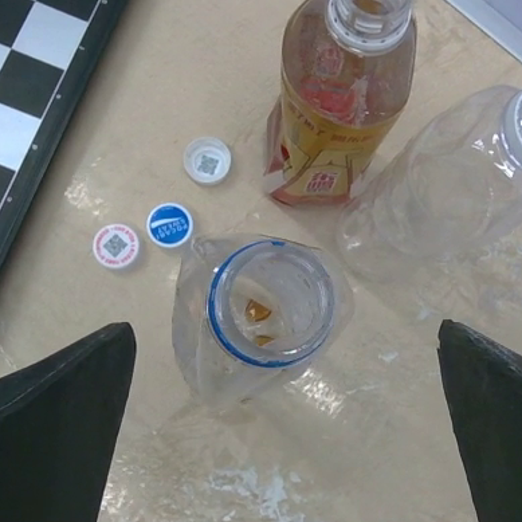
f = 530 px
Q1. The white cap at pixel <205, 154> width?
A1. 3.0cm

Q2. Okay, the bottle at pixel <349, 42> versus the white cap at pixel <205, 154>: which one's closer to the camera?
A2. the bottle

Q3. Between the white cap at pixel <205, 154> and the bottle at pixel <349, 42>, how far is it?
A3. 16.8cm

